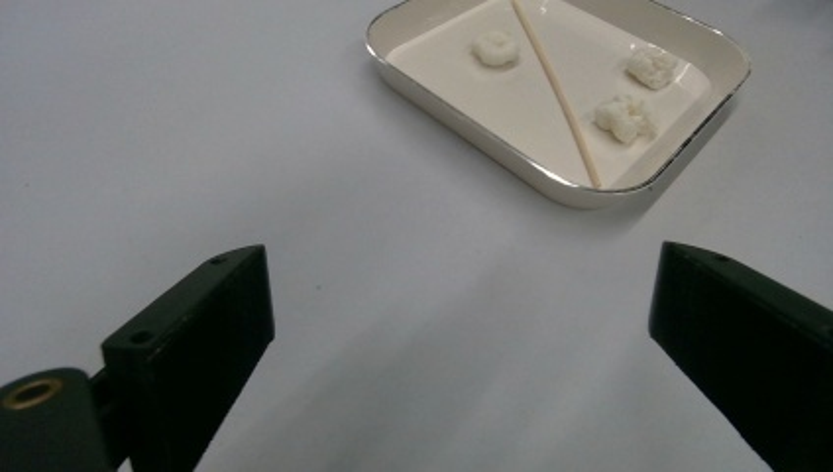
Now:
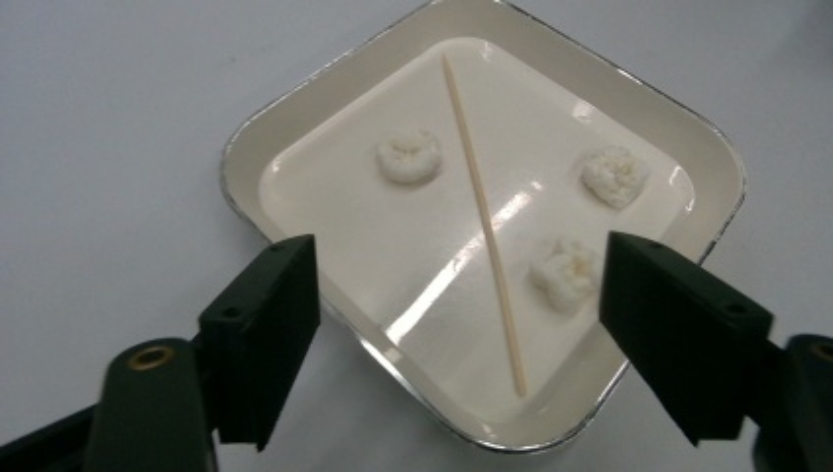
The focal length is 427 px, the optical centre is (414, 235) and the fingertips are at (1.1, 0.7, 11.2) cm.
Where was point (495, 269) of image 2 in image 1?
[568, 118]
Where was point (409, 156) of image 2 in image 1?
[498, 47]
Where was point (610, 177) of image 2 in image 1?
[648, 63]
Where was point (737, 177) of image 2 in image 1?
[743, 61]
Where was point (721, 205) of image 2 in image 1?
[732, 81]
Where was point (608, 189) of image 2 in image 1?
[647, 72]
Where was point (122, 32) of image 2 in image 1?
out of view
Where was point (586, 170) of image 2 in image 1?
[629, 63]
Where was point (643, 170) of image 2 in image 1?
[673, 60]
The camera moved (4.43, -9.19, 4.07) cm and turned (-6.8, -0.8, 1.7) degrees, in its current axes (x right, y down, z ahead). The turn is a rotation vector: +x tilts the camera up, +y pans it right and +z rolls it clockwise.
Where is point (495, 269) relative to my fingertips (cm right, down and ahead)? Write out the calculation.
Same point in image 1: (568, 118)
Lens distortion: small
With the camera's turn undone = (568, 118) rotated by (6.8, 0.8, -1.7) degrees = (577, 56)
Parallax in y = 56 - 269 = -213 px
Pixels from centre = 56 - 235 = -179 px
Depth = (focal length × move down - pixels from centre × move ahead) / parallax = (427 × (-9.19) - (-179) × 4.07) / (-213) = (-3924.13 - (-728.53)) / (-213) = -3195.6 / (-213) = 15.0 cm
Right of the camera = (x - centre x) × depth / focal length = (495 - 414) × 15.0 / 427 = 2.8 cm
Down from the camera = (y - centre y) × depth / focal length = (269 - 235) × 15.0 / 427 = 1.2 cm
From the fingertips = (right, down, depth) - fingertips = (2.8, 1.2, 15.0) - (1.1, 0.7, 11.2) = (1.7, 0.5, 3.8) cm
Would the fingertips close on that exact spot? no
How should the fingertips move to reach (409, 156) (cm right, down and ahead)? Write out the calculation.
Same point in image 1: (498, 47)
Lens distortion: small
With the camera's turn undone = (498, 47) rotated by (6.8, 0.8, -1.7) degrees = (503, -21)
Parallax in y = -21 - 156 = -177 px
Pixels from centre = -21 - 235 = -256 px
Depth = (focal length × move down - pixels from centre × move ahead) / parallax = (427 × (-9.19) - (-256) × 4.07) / (-177) = (-3924.13 - (-1041.92)) / (-177) = -2882.21 / (-177) = 16.3 cm
Right of the camera = (x - centre x) × depth / focal length = (409 - 414) × 16.3 / 427 = -0.2 cm
Down from the camera = (y - centre y) × depth / focal length = (156 - 235) × 16.3 / 427 = -3.0 cm
From the fingertips = (right, down, depth) - fingertips = (-0.2, -3.0, 16.3) - (1.1, 0.7, 11.2) = (-1.3, -3.7, 5.1) cm
Would the fingertips close on that exact spot? no
